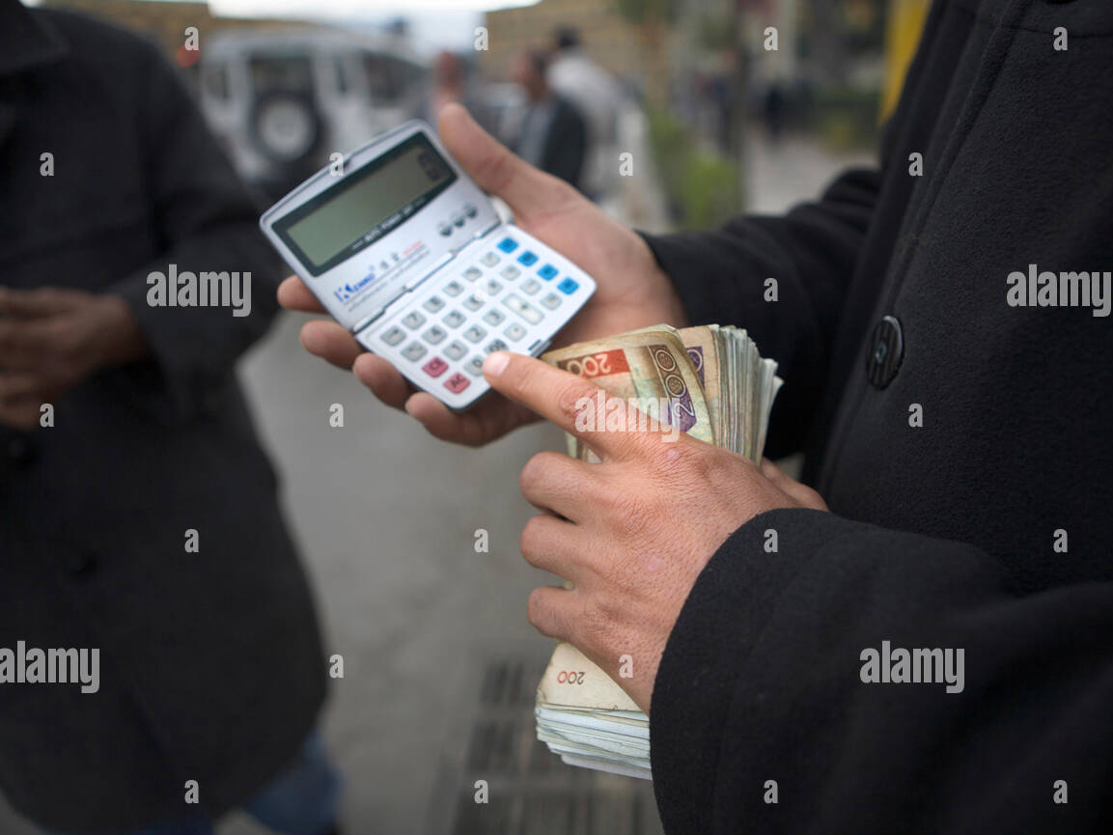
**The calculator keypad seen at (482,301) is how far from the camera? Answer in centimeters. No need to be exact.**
approximately 32cm

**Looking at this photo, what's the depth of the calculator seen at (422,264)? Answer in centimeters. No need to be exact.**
approximately 33cm

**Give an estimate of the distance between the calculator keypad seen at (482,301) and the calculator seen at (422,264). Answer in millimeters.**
approximately 26mm

